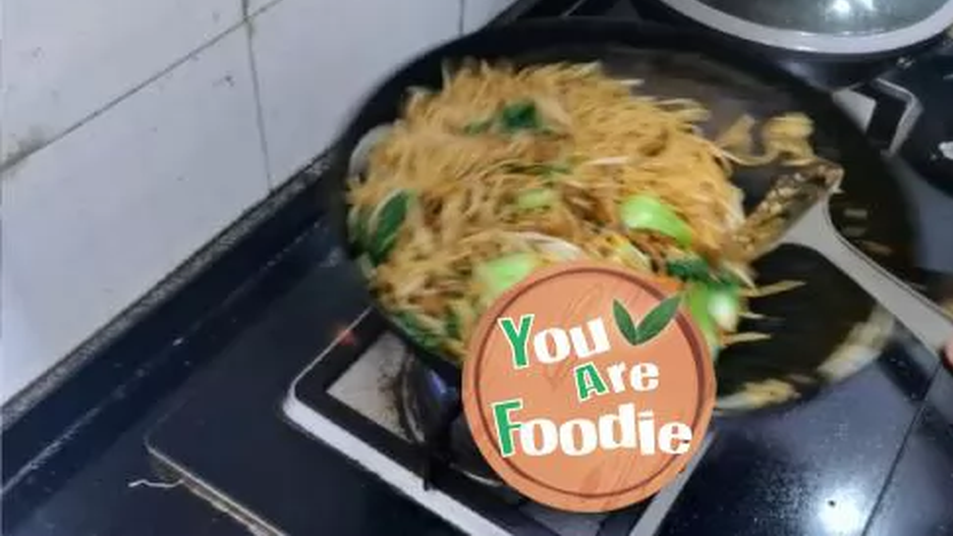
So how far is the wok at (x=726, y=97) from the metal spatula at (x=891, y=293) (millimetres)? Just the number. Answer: 186
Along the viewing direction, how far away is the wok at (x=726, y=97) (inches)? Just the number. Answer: 40.1
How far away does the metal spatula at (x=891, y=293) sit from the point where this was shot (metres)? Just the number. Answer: 0.883
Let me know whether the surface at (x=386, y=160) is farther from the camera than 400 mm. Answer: yep
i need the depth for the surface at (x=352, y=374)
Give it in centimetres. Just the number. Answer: 96.4
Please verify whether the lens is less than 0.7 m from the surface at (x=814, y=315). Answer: nope
